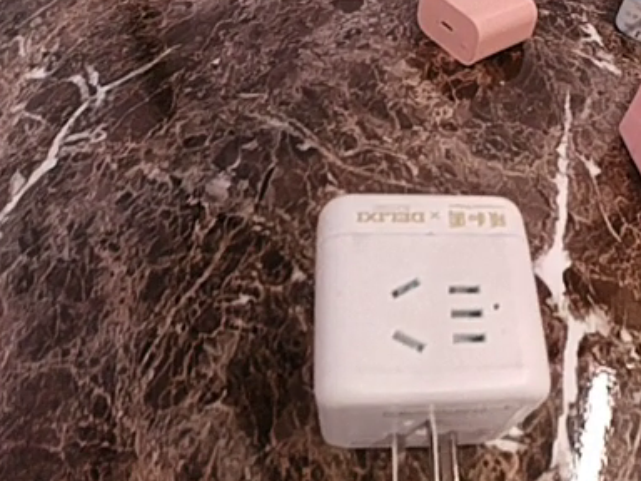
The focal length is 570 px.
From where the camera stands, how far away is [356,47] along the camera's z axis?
27.0 cm

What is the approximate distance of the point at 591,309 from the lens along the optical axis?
19.2 centimetres

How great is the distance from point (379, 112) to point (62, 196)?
0.141m

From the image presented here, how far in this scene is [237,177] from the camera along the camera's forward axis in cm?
22.8

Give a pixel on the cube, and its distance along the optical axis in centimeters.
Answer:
[428, 319], 13.1 centimeters

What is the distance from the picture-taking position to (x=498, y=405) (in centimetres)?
12.5

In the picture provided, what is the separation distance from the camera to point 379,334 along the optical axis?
0.424ft

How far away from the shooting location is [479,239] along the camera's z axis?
0.463ft

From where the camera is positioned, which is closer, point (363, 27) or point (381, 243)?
point (381, 243)

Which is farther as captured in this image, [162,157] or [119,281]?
[162,157]

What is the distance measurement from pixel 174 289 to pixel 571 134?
0.181 metres

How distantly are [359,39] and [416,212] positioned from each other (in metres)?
0.157

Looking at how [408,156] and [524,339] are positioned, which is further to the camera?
[408,156]

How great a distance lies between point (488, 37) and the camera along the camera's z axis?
0.245m

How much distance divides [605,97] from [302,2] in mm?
165

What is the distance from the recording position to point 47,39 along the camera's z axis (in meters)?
0.288

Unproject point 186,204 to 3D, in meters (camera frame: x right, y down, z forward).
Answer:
(-0.053, -0.014, 0.222)

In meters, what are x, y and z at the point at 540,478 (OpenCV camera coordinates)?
(0.068, 0.075, 0.161)
